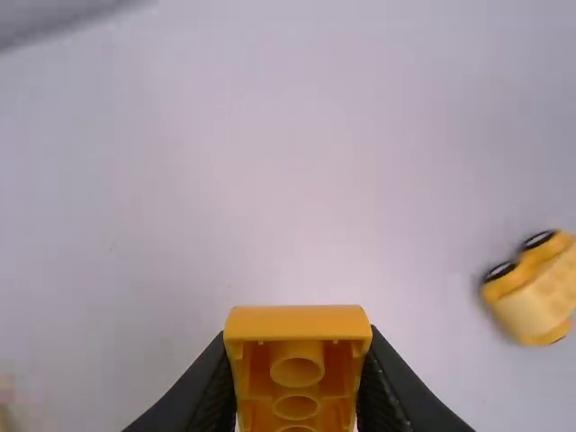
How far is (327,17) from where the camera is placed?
1.176 feet

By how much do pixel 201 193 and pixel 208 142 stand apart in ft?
0.153

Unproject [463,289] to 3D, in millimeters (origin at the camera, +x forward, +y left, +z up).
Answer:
(284, -136, -57)

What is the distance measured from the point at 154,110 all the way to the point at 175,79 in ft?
0.120

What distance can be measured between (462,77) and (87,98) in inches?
13.94

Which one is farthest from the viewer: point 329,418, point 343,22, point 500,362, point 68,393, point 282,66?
point 343,22

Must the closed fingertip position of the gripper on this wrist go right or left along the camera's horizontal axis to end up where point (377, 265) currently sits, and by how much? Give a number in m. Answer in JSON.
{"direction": "right", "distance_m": 0.065}

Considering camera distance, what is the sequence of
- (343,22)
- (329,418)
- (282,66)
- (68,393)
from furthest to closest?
(343,22), (282,66), (68,393), (329,418)

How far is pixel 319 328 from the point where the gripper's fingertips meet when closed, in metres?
0.023

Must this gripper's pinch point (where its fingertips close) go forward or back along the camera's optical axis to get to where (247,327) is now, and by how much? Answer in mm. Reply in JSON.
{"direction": "back", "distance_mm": 20}

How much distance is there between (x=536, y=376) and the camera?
27.0cm

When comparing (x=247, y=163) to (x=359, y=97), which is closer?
(x=247, y=163)

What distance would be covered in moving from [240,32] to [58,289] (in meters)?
0.272

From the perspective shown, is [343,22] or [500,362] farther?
[343,22]

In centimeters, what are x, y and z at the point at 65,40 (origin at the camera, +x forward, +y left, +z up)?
(31.6, 20.9, 16.3)

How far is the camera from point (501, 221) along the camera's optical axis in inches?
12.17

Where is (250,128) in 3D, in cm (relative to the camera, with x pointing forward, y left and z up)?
(30.4, 3.9, 7.9)

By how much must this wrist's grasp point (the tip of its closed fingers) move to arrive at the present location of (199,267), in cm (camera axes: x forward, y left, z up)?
(16.5, 7.2, -0.1)

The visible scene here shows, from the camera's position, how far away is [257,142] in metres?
0.301

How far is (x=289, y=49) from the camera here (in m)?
0.338

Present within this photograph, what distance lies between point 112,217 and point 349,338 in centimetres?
24.2

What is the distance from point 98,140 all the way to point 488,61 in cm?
38.8

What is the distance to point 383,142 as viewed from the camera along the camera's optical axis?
1.044 feet

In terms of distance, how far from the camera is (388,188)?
0.996ft

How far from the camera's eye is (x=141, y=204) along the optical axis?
0.269 metres

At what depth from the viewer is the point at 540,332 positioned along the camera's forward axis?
248mm
